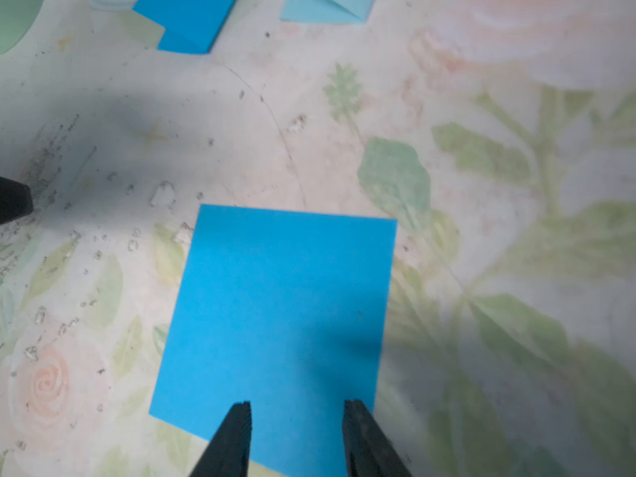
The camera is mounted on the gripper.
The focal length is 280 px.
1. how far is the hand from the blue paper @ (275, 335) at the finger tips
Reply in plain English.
52 millimetres in a straight line.
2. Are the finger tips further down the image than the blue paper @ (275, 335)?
Yes.
